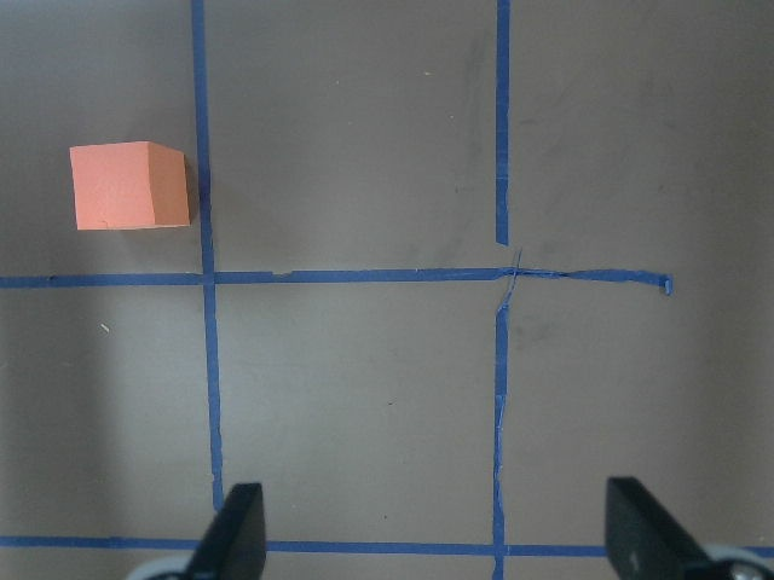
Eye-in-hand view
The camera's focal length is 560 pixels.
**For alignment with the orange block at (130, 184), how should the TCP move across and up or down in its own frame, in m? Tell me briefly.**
Shift 0.204 m left and 0.110 m up.

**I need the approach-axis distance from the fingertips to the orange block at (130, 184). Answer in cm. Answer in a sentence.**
Measured along the approach axis, the fingertips are short of the orange block at (130, 184) by 26.0 cm.

